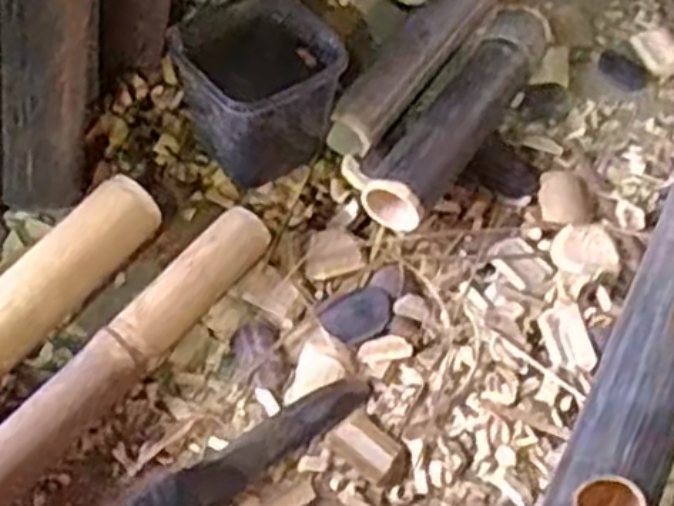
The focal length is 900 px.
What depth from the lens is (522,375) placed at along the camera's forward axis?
0.72 metres

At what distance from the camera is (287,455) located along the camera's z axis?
67.5 centimetres

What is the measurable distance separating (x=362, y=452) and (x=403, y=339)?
10.0cm

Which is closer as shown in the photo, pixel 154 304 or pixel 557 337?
pixel 154 304

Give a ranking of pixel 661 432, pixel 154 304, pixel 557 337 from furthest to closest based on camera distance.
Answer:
pixel 557 337, pixel 154 304, pixel 661 432

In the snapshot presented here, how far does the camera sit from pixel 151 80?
2.685 ft

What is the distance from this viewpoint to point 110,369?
64.0cm

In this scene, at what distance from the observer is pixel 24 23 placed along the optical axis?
639 mm

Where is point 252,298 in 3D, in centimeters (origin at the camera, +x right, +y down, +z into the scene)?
(-6.8, 3.7, 72.8)

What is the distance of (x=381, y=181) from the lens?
0.74 metres

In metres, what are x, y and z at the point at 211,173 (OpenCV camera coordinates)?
(-0.111, -0.070, 0.793)

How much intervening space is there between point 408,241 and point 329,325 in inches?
4.26

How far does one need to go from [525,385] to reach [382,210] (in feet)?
0.59

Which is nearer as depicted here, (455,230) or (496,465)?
(496,465)

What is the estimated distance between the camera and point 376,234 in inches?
30.56

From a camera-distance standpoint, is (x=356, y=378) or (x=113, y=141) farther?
(x=113, y=141)

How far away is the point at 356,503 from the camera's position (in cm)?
66.9

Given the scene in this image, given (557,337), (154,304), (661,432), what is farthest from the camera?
(557,337)

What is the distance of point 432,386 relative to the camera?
71.6 centimetres

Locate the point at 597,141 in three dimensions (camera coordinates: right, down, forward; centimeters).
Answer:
(23.9, -10.2, 85.2)

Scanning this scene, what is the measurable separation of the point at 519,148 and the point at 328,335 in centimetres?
25.8

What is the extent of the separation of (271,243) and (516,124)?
260 mm

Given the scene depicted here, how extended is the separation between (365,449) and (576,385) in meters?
0.17
